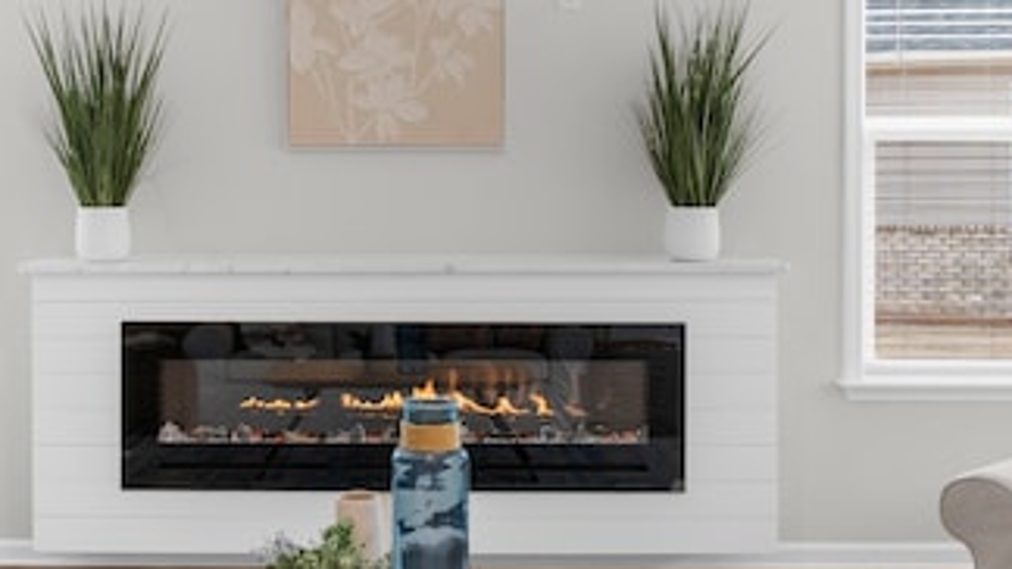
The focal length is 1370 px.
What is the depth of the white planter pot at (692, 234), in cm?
442.2
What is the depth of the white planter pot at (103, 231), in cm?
444.9
